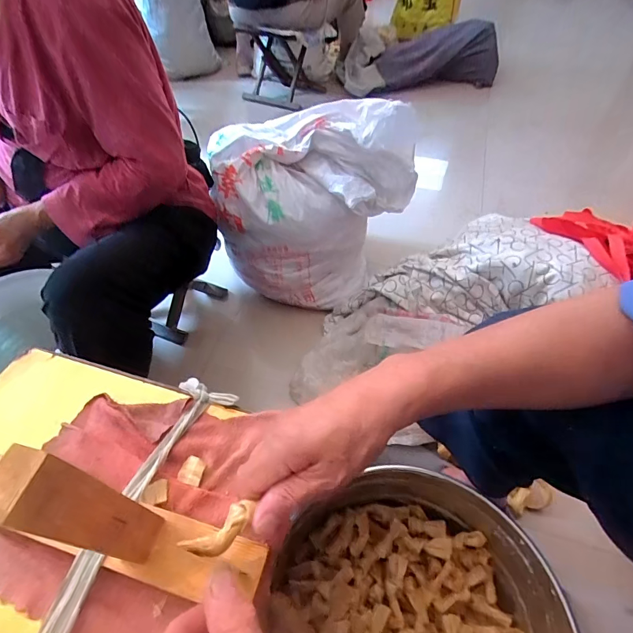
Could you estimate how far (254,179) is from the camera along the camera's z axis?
817 mm

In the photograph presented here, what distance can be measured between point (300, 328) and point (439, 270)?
0.430m

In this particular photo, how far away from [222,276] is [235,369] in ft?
0.800

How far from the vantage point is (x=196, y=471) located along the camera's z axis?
0.336m

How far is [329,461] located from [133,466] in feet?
0.602

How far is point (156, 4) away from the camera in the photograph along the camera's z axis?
1845 mm

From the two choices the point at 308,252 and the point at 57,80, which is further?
the point at 308,252

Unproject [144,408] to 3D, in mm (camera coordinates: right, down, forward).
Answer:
(-165, 88, 382)

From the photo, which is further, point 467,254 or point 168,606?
point 467,254

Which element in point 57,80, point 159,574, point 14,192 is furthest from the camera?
point 14,192

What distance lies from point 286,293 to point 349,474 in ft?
2.348

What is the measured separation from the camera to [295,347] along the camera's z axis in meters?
1.118

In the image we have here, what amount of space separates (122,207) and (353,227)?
457mm

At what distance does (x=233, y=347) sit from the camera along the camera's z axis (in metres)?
1.025

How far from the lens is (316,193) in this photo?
83.0 cm

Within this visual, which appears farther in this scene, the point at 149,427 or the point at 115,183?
the point at 115,183

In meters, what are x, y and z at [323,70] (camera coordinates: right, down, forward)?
(0.033, -1.217, 1.951)

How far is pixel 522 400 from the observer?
12.18 inches

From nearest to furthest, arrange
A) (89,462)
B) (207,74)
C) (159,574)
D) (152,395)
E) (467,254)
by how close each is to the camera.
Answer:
(159,574) < (89,462) < (152,395) < (467,254) < (207,74)

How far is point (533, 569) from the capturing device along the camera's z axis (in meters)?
0.402

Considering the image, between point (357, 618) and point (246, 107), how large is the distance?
2.100m

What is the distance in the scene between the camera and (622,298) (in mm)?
302

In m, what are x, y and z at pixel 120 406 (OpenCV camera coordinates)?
(-0.183, 0.084, 0.371)
